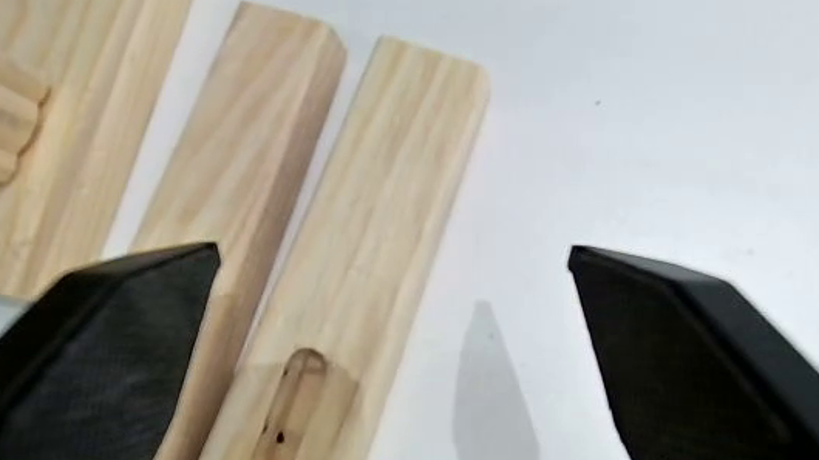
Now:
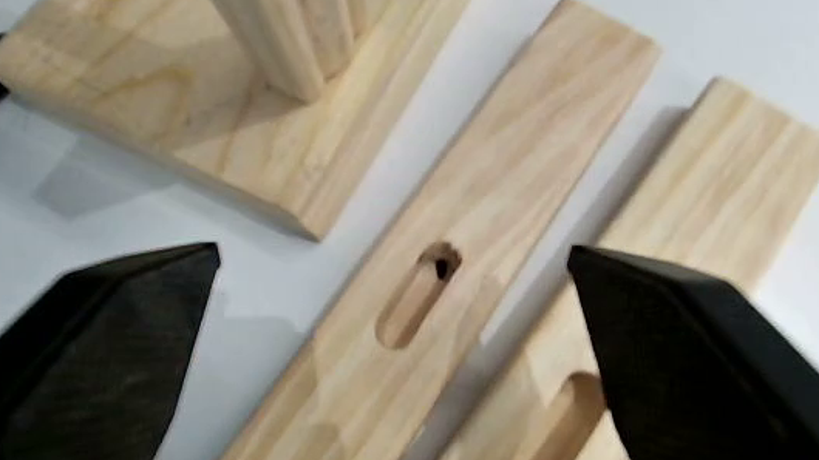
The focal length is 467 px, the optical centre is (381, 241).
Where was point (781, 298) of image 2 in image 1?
[498, 214]
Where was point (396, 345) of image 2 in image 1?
hidden
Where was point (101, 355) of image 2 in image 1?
on the gripper
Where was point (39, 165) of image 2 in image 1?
out of view
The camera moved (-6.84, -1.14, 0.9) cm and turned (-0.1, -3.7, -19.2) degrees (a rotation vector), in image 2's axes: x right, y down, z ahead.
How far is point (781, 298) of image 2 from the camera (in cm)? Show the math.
Same point in image 1: (498, 214)
Lens distortion: small
Without the rotation = (498, 214) rotated by (0.1, 3.7, 19.2) degrees = (533, 258)
Parallax in x = 533 − 781 = -248 px
Pixels from centre = 533 − 381 = 152 px
Depth = (focal length × move right − pixels from centre × move ahead) ÷ parallax = (467 × (-6.84) − 152 × 0.9) ÷ (-248) = (-3194.28 − 136.8) ÷ (-248) = -3331.08 ÷ (-248) = 13.4 cm
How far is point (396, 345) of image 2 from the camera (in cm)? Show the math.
Same point in image 1: hidden, so can't triangulate
Estimated depth ≈ 12.3 cm
